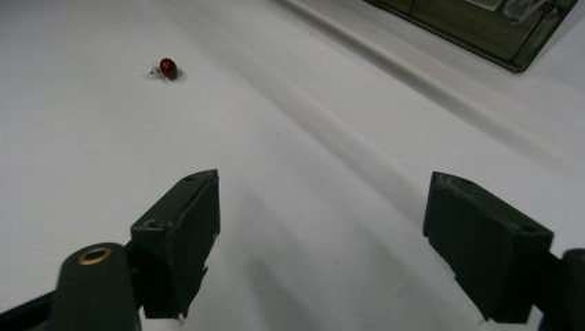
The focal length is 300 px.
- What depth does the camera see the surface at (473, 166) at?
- 14.1 centimetres.
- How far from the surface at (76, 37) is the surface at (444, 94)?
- 24.4 centimetres.
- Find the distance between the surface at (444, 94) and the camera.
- 16.8 centimetres.
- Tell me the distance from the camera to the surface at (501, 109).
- 16.1 centimetres.
